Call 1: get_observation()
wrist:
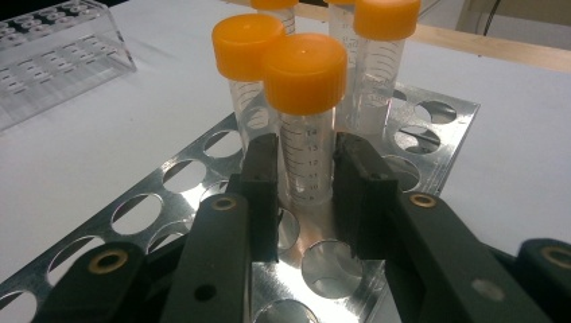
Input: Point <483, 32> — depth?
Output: 127.1 centimeters
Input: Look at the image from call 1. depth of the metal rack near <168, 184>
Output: 12.0 centimeters
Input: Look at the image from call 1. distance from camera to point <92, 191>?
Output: 22.1 centimeters
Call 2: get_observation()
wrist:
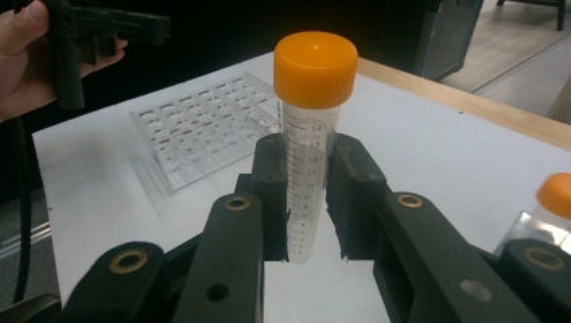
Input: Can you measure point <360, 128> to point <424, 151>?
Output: 8.7 centimeters
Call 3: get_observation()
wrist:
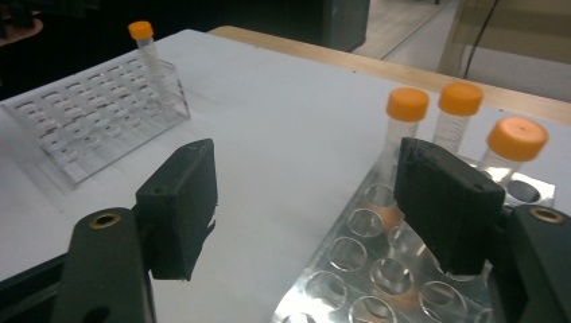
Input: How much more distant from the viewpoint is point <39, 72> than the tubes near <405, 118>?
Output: 54.1 centimeters
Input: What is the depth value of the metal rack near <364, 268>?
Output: 14.6 centimeters
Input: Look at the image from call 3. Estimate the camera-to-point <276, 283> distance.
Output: 21.7 centimeters
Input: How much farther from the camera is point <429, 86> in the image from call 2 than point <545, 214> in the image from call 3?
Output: 45.1 centimeters
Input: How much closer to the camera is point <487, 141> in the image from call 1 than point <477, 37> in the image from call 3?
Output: 106.9 centimeters
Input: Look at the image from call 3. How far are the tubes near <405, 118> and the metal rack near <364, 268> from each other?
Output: 8.2 centimeters
